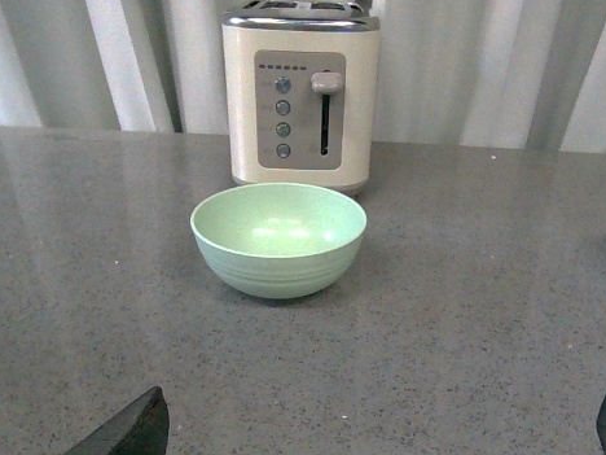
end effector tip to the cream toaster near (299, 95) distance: 17.6 inches.
